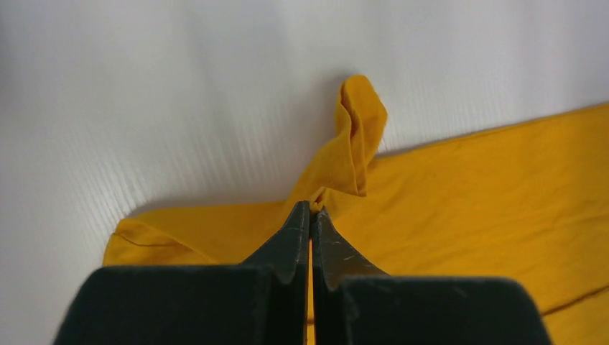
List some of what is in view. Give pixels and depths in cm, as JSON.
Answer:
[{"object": "orange-yellow t-shirt", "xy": [467, 195], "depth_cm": 26.0}]

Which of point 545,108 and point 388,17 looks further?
point 545,108

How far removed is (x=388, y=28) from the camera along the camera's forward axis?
22.3 cm

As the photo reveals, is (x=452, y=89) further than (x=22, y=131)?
Yes

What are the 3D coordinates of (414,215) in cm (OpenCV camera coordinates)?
(8.6, 3.5, 25.3)

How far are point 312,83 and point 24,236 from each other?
0.713 ft

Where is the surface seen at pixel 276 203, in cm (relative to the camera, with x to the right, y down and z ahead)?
(-2.5, 2.2, 22.8)

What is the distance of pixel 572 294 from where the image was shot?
11.97 inches

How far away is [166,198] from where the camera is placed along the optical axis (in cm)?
21.4

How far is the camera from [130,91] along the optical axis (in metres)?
0.198

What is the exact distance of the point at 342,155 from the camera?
0.679 feet

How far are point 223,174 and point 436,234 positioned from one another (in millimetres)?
180

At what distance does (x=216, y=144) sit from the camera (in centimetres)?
21.4

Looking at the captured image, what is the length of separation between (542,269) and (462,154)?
0.491ft

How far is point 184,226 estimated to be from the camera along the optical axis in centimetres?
21.5

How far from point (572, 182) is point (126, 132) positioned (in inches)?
14.56

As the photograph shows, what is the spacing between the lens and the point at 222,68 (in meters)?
0.206
